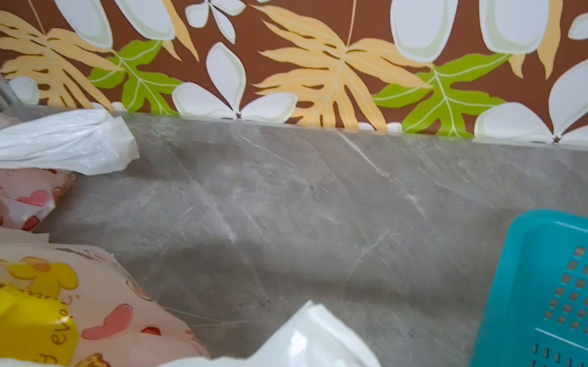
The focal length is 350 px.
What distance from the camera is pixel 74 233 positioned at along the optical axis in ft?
1.58

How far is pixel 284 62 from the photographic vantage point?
1.781ft

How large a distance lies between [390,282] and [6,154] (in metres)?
0.39

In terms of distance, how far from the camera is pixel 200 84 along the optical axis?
2.050ft

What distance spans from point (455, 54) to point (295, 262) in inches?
12.55

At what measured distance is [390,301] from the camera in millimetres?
324

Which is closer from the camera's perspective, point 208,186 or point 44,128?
point 44,128

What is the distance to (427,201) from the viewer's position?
1.327ft

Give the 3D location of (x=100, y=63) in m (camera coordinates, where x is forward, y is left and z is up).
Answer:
(0.672, 0.308, 0.181)

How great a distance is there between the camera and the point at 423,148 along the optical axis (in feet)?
1.55

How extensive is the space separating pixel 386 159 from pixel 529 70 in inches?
8.34

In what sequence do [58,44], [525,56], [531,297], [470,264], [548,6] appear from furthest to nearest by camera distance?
[58,44], [525,56], [548,6], [470,264], [531,297]

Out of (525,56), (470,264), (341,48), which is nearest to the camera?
(470,264)

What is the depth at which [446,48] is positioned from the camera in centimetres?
43.9

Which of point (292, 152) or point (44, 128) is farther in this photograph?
point (292, 152)

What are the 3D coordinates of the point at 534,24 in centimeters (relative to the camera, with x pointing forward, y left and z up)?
(38.3, -28.5, 17.7)

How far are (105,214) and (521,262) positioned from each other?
479 mm

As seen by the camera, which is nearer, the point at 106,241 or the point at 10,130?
the point at 10,130

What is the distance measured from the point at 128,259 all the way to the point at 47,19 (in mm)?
426

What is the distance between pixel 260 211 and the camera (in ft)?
1.47

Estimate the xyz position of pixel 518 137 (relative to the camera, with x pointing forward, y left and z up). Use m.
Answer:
(0.473, -0.332, 0.064)

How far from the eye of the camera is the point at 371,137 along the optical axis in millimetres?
510

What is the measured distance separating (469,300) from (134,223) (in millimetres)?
397
